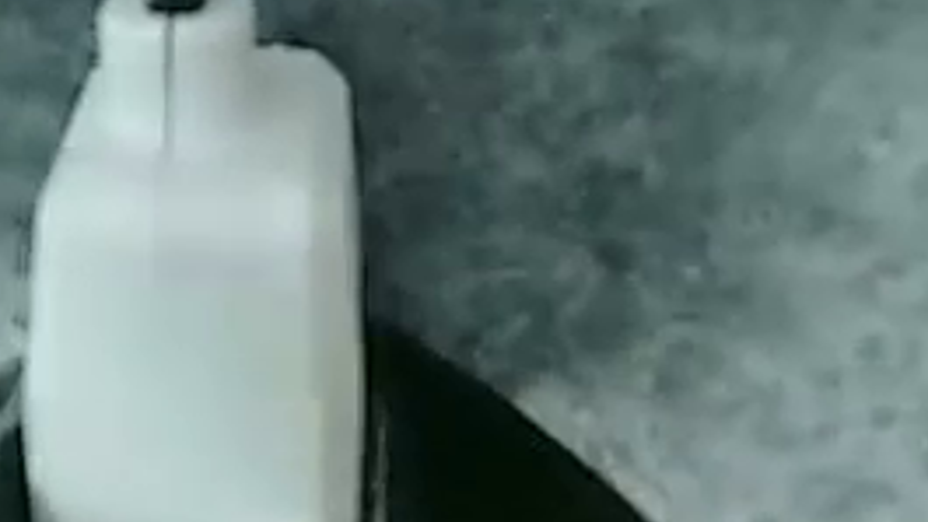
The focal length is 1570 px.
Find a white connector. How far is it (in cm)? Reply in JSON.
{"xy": [194, 257], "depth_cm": 9.9}
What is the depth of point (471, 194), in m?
0.12
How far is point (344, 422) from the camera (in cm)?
10.5
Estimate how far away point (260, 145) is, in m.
0.10
